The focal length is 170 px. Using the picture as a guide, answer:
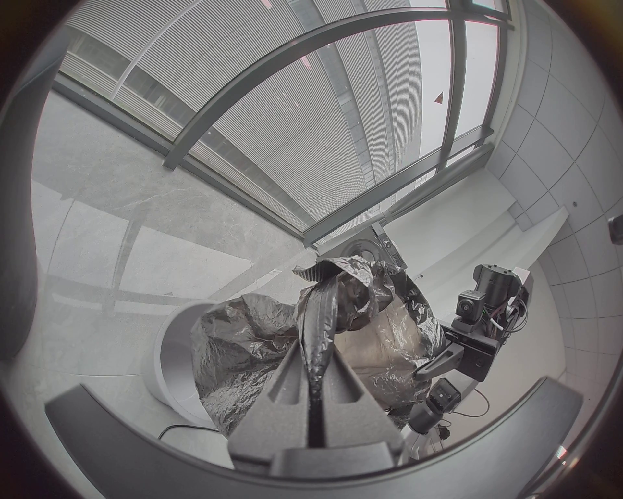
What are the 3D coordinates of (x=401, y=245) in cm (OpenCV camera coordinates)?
(105.5, -6.0, 183.2)

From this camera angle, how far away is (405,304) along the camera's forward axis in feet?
0.57

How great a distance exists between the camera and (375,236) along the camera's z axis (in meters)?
1.63

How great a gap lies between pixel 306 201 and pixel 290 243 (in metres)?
0.40

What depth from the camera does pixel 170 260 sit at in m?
0.45

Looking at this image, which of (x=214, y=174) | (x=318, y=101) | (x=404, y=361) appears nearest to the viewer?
(x=404, y=361)

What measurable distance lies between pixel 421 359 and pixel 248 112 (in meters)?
1.03

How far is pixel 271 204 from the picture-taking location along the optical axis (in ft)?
4.20

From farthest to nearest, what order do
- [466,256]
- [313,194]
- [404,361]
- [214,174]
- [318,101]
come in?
1. [466,256]
2. [313,194]
3. [214,174]
4. [318,101]
5. [404,361]

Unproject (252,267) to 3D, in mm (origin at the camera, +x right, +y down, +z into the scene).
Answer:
(-305, 90, 844)

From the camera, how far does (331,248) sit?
6.337 feet

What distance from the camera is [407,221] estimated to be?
1822mm

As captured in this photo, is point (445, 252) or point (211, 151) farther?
point (445, 252)

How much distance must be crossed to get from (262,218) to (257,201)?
0.14 metres

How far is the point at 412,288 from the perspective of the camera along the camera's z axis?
177 millimetres

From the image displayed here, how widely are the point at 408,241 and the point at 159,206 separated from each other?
7.105 ft

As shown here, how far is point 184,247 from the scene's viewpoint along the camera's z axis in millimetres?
524

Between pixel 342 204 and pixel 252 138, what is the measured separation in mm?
1095

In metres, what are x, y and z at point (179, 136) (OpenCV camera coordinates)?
(-0.619, -0.537, 0.567)

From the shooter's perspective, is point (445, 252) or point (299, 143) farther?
point (445, 252)

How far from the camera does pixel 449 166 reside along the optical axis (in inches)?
59.52

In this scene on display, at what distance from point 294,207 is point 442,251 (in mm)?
1756
